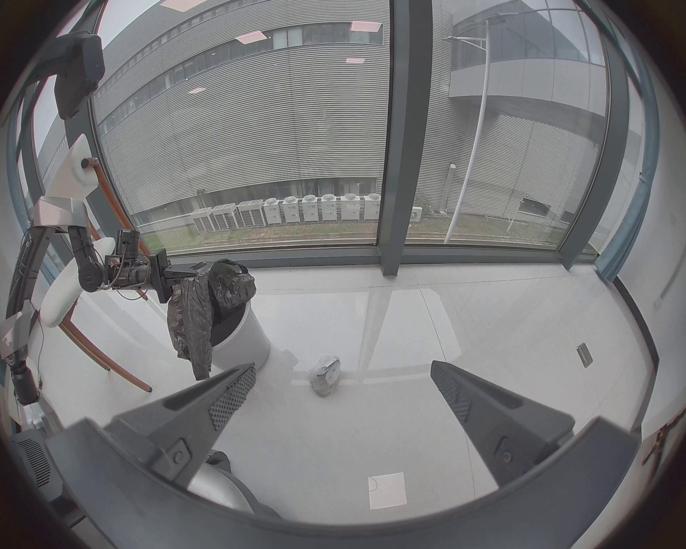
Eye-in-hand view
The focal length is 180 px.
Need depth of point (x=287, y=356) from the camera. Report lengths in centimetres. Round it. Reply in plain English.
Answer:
About 57 cm from the camera.
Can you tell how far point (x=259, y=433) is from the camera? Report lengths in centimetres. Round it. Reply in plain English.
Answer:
39 cm or so.
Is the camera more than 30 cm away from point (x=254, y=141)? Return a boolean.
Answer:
True
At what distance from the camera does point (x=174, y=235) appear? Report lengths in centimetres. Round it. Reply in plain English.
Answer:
Looks like 82 cm.
